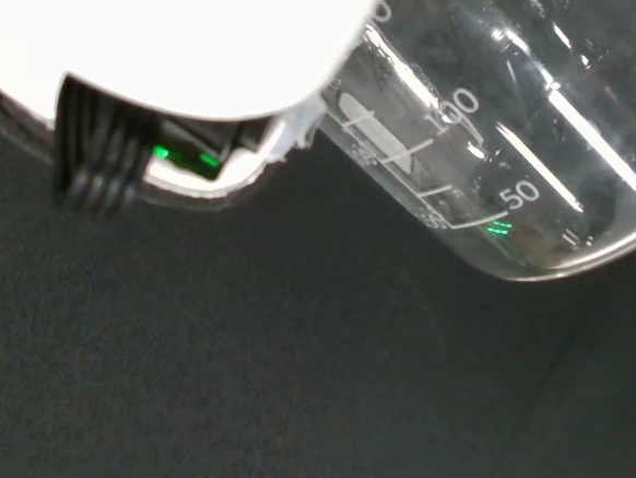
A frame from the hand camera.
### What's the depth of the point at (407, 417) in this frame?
I'd say 0.33 m.

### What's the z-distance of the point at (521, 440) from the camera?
0.36 m from the camera.

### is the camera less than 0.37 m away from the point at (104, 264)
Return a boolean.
true

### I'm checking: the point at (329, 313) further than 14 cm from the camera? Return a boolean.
true

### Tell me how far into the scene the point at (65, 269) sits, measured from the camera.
Depth: 0.26 m.

